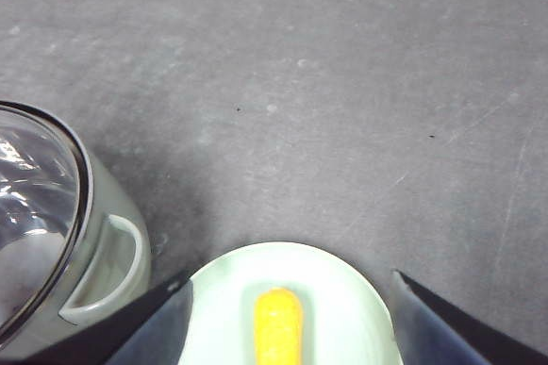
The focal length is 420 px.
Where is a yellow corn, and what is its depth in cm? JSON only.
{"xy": [278, 310], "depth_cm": 33.4}
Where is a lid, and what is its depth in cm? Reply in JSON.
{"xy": [31, 183], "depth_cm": 37.6}
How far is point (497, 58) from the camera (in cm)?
52.8
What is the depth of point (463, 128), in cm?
47.3
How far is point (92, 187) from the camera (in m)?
0.289
